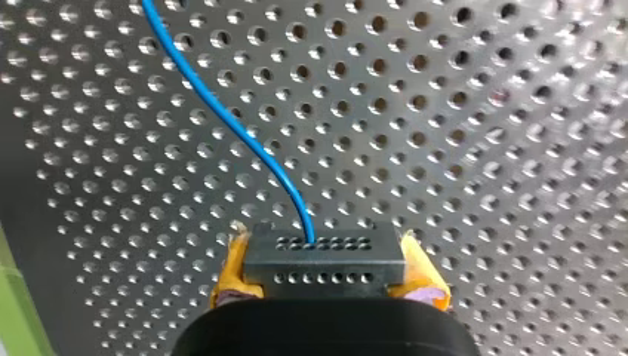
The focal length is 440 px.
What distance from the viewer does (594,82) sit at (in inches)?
8.60

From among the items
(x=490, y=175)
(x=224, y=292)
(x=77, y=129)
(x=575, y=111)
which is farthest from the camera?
(x=77, y=129)

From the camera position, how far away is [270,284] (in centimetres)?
11.3

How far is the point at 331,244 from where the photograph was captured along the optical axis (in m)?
0.119

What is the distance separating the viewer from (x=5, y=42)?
0.817 ft

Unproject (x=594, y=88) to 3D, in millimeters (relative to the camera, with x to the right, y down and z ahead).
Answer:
(137, -50, 220)

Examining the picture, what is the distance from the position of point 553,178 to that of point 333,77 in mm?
130

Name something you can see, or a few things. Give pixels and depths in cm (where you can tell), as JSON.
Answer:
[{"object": "black connector", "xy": [323, 260], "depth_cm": 11.2}, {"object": "blue cable", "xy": [224, 111]}]

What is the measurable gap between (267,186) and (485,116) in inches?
5.00

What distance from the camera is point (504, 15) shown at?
0.699ft

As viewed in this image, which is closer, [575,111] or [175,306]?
[575,111]

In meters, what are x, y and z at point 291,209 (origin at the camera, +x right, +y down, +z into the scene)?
(-0.015, 0.012, 0.271)

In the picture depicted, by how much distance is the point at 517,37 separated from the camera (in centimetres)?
21.4

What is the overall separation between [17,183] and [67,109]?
70mm

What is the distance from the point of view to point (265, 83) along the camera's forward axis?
0.788ft

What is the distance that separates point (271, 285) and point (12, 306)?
321mm

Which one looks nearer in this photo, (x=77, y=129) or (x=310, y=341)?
(x=310, y=341)

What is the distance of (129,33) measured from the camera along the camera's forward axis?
23.8 centimetres
